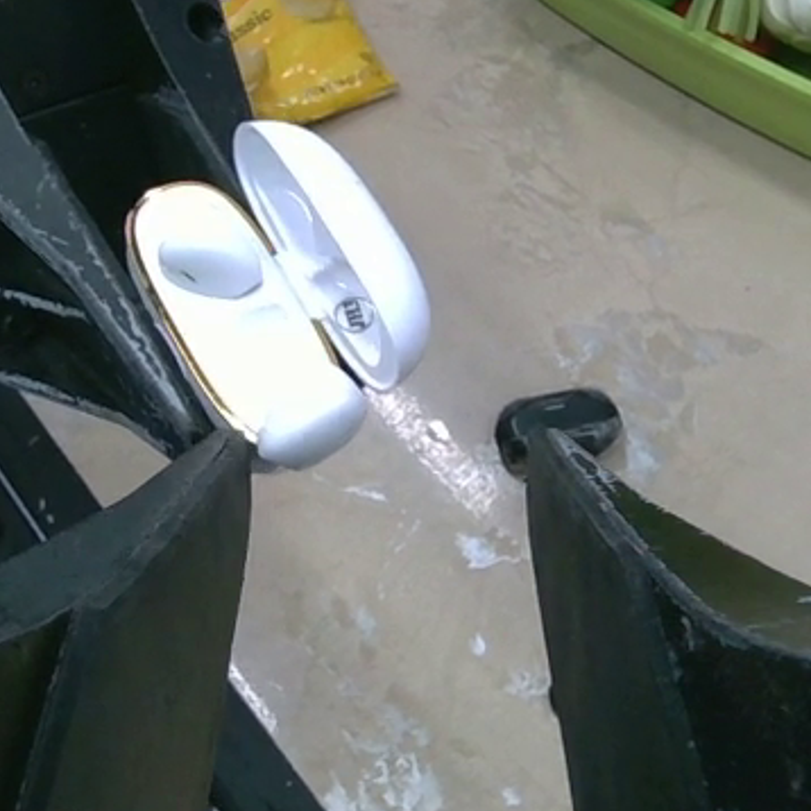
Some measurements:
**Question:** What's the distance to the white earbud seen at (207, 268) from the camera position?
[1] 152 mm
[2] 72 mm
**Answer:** 1

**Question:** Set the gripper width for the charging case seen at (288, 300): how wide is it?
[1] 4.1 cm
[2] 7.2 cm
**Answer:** 1

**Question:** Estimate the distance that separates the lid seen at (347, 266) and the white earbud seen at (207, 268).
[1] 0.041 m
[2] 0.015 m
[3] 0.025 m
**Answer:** 3

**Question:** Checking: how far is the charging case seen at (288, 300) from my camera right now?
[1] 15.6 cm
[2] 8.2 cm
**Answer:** 1

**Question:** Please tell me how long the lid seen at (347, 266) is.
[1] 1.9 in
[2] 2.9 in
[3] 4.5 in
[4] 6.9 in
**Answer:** 1

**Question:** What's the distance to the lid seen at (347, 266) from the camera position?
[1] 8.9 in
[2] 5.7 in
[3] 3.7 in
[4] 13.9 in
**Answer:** 2

